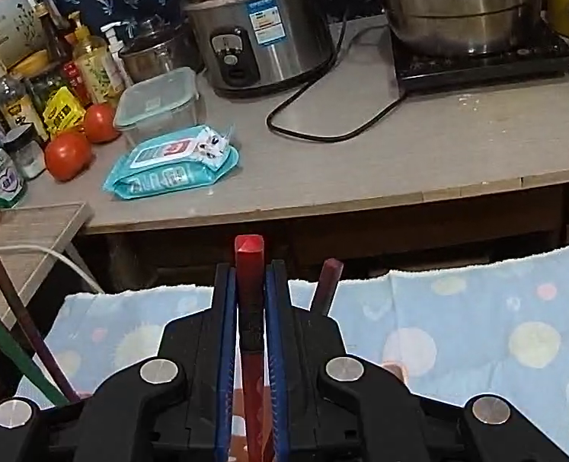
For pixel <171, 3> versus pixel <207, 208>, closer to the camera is pixel <207, 208>.
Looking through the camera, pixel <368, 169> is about 56.3 centimeters away.
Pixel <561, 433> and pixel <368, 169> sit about 37.6 centimeters from each other.
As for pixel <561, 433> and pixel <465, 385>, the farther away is pixel <465, 385>.
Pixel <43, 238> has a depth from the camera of 58.0 centimeters.
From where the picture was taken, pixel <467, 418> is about 6.9 centimeters away.
